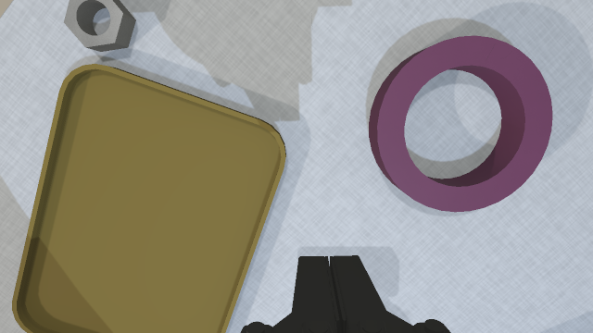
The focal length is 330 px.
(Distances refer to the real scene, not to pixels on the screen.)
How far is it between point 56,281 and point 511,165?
0.33 m

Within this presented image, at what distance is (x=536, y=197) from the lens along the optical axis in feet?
0.79

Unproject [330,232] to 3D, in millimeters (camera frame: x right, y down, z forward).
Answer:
(25, 49, 244)

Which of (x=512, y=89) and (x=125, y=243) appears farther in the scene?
(x=125, y=243)

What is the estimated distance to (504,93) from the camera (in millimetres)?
217

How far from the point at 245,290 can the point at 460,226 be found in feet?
0.56

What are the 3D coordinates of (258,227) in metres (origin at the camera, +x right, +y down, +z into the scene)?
(-0.028, 0.044, 0.239)

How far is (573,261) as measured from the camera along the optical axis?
0.25 metres

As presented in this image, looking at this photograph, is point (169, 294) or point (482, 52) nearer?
point (482, 52)

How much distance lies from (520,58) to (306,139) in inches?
5.53

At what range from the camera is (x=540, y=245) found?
0.25 metres

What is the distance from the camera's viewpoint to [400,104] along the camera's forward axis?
0.20 meters

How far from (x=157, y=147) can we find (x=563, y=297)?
32.5 centimetres

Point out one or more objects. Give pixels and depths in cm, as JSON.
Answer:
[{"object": "tray", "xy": [144, 209], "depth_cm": 23.7}, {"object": "nut", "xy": [85, 29], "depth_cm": 20.7}]

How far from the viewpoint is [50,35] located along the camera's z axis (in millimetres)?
218

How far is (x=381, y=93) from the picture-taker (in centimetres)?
21.3

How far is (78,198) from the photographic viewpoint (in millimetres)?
235
